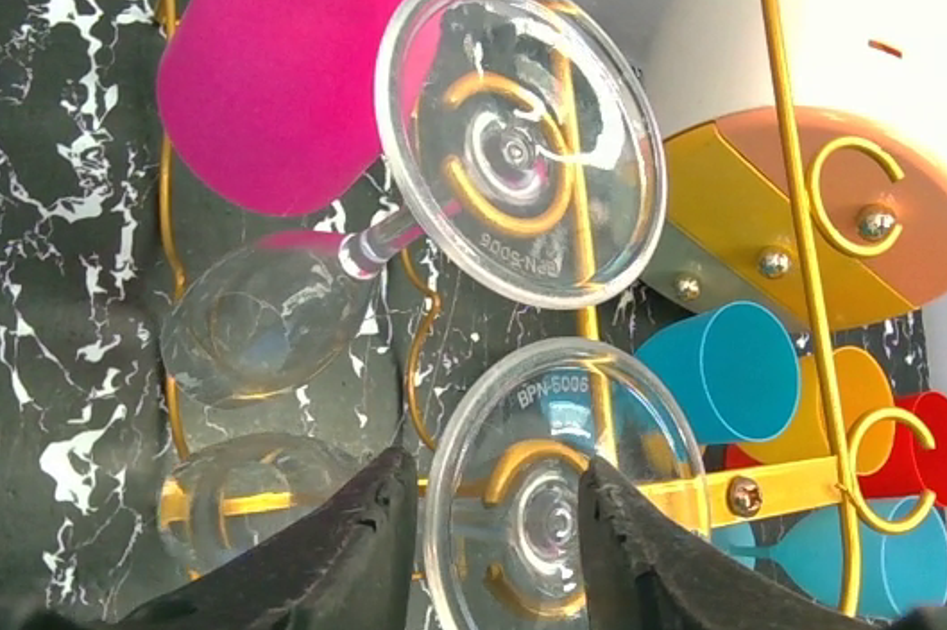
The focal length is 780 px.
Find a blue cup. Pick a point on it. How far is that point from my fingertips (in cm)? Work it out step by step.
Where the fingertips would meet: pixel (492, 463), depth ≈ 14.9 cm
Blue cup: pixel (727, 364), depth ≈ 48.8 cm
Ahead = object depth - fingertip depth = 48.8 - 14.9 = 33.9 cm
Right of the fingertips ≈ 14.3 cm
Down from the fingertips ≈ -2.2 cm
Total distance = √(ahead² + right² + down²) = √(33.9² + 14.3² + (-2.2)²) = 36.9 cm
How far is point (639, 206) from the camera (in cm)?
16.5
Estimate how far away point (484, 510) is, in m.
0.140
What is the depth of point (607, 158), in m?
0.164
